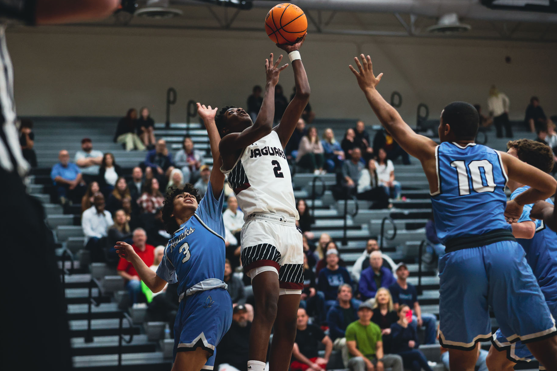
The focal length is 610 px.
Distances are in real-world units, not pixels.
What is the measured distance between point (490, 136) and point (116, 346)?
599 inches

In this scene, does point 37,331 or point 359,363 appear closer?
point 37,331

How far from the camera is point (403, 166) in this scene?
16.8 metres

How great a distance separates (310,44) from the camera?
21121 mm

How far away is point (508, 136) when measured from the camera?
65.7ft

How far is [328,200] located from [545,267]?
10018 mm

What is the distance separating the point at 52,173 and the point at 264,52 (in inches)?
394

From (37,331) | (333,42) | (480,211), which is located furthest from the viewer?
(333,42)

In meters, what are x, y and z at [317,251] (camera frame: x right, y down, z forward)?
(0.74, 1.24, 11.44)

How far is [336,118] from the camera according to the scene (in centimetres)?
2156

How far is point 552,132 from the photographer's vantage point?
57.5ft

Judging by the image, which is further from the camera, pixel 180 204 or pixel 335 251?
pixel 335 251

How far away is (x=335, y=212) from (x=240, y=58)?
8.63 metres

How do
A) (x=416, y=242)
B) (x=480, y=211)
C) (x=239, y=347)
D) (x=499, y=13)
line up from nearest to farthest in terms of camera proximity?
(x=480, y=211) → (x=239, y=347) → (x=416, y=242) → (x=499, y=13)

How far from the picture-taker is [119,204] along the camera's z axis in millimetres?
11513

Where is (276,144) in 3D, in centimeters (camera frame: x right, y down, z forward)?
(-2, -30, 443)

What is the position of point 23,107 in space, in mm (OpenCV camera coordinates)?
(-7917, -2428, 18841)

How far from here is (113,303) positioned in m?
10.2

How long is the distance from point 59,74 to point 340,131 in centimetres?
914

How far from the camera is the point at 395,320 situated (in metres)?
9.26

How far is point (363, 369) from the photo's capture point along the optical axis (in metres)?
8.66

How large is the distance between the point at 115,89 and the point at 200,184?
29.4 feet

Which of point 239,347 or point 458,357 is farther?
point 239,347
